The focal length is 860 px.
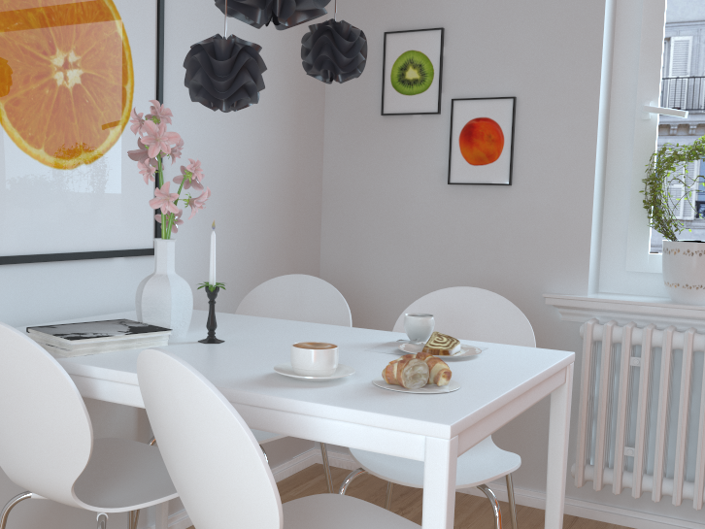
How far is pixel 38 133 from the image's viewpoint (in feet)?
7.25

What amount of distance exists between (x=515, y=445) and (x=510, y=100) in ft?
4.21

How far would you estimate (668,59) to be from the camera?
10.2ft

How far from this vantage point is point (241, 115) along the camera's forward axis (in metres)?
3.04

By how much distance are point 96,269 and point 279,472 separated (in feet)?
4.34

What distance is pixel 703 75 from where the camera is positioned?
3.07m

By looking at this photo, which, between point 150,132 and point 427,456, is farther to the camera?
point 150,132

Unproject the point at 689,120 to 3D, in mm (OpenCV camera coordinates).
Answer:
(1180, -503, 3097)

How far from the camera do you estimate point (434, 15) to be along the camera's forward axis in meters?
3.33

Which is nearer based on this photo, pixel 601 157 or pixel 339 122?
pixel 601 157

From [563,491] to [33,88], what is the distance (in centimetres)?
167

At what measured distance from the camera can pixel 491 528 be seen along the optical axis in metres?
2.99

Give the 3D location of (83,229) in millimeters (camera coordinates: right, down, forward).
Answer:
(-751, -98, 2374)

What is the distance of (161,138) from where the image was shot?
2070 mm

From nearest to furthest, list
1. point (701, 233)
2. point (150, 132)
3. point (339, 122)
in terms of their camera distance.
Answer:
1. point (150, 132)
2. point (701, 233)
3. point (339, 122)

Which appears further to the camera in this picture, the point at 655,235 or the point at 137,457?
the point at 655,235

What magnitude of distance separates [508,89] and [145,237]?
146 cm

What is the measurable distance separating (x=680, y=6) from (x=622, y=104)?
0.37 metres

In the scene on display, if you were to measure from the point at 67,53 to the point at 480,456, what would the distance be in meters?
1.55

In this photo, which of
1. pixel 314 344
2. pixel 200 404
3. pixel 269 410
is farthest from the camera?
pixel 314 344

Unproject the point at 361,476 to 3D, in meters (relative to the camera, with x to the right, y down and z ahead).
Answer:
(0.04, 0.86, 3.50)

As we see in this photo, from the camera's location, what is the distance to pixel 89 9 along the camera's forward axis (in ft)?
7.70

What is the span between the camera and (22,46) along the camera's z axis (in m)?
2.15
